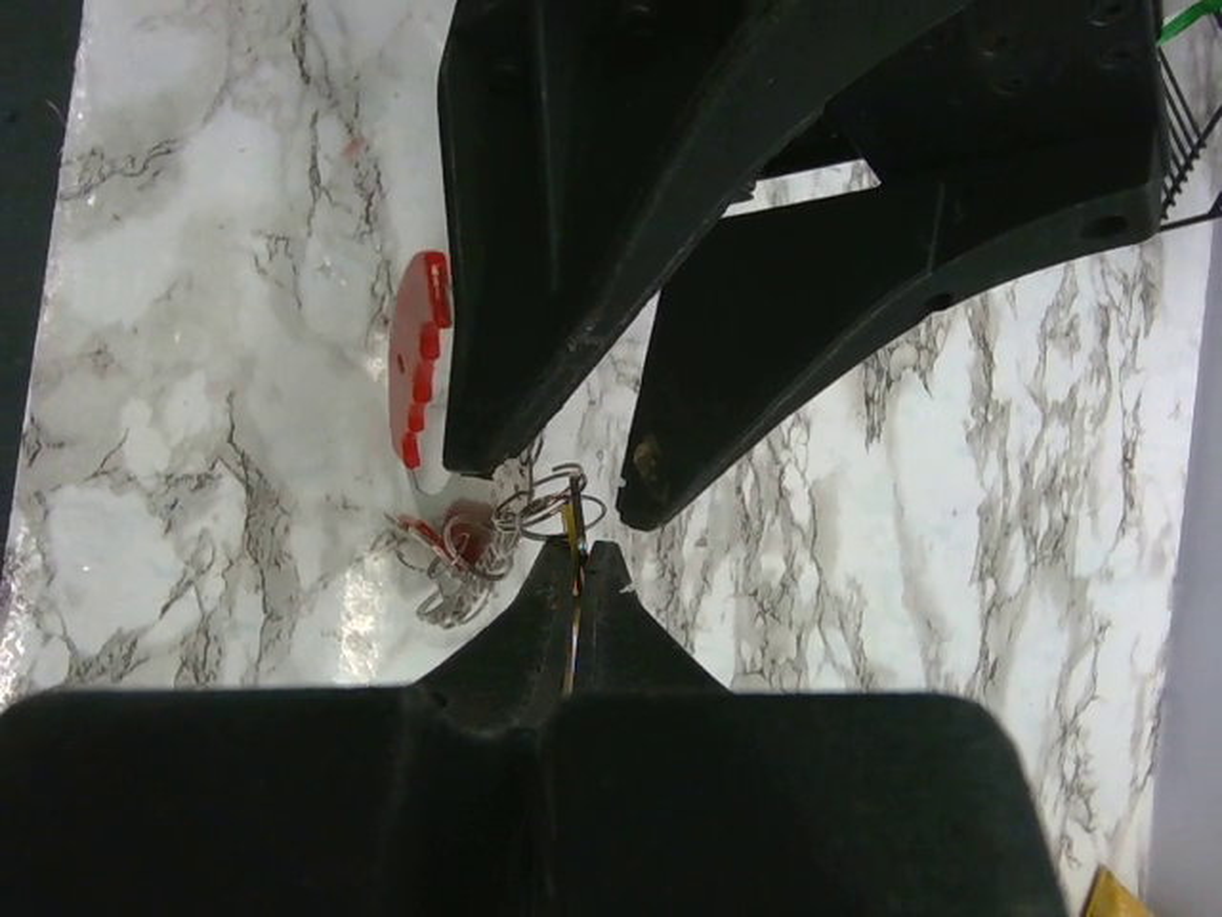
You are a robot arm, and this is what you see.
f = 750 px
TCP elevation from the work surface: 17.6 centimetres
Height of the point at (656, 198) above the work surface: 21.5 centimetres
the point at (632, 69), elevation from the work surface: 20.0 centimetres
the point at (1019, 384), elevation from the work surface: 0.0 centimetres
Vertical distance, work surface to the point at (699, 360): 16.9 centimetres
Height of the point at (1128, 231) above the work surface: 22.9 centimetres
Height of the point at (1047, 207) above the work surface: 22.5 centimetres
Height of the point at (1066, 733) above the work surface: 0.0 centimetres
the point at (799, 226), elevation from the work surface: 19.3 centimetres
